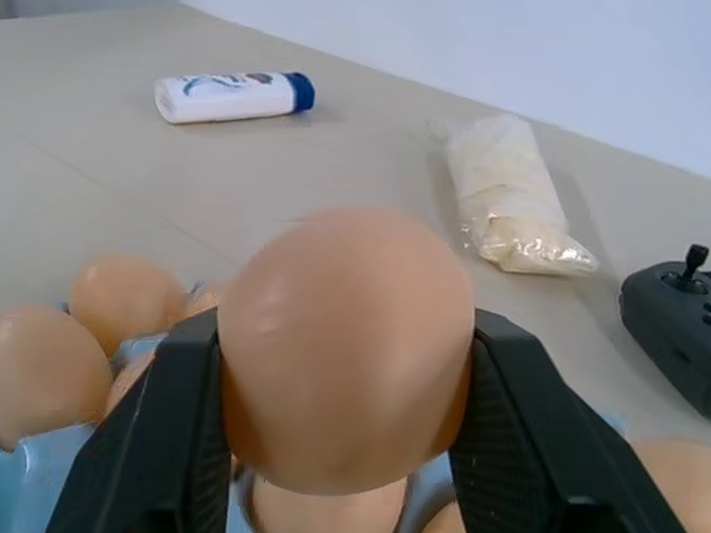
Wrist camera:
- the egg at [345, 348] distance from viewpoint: 7.2 cm
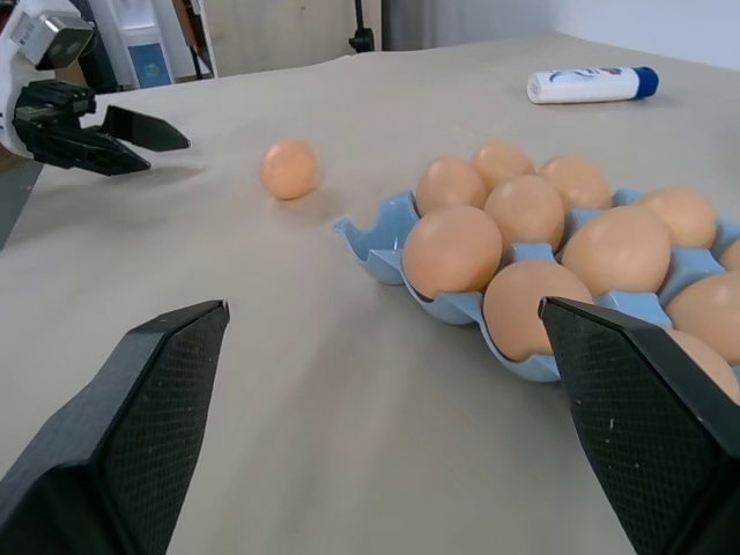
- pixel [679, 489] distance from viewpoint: 6.0 cm
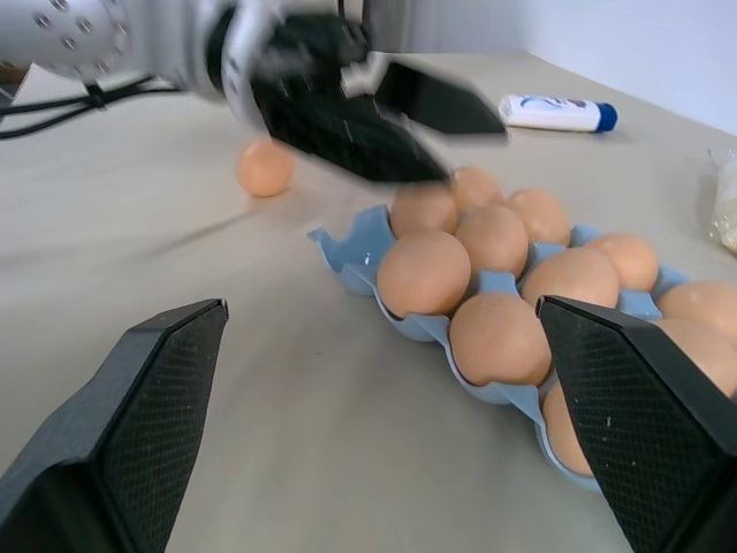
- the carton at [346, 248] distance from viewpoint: 26.3 cm
